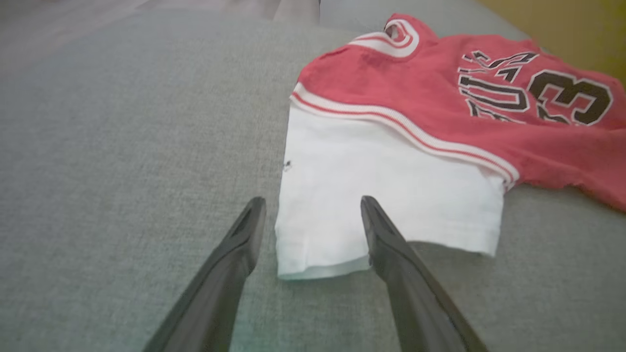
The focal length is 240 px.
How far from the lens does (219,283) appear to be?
0.065 meters

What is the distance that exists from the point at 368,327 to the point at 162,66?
0.241 meters

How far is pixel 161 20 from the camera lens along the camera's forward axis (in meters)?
0.268

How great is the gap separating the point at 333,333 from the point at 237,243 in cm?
5.9

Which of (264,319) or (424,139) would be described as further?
(424,139)

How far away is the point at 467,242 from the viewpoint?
11.7 cm

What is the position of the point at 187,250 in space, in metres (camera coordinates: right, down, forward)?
(-0.058, 0.030, 0.109)

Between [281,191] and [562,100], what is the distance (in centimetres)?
28.7

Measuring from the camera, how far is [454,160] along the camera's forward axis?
14.6cm

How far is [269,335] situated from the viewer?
9.7 cm

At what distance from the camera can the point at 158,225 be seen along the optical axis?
0.373 feet

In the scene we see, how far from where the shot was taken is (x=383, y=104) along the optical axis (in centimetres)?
16.9

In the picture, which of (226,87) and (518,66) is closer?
(226,87)

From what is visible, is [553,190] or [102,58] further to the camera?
[102,58]

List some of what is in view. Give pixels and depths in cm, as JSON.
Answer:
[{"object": "white sleeve", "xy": [342, 189], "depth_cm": 13.2}]

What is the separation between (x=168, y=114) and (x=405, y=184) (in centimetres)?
15.8

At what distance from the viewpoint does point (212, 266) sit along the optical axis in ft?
0.230

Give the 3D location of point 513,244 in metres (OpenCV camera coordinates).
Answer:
(0.115, 0.033, 0.133)
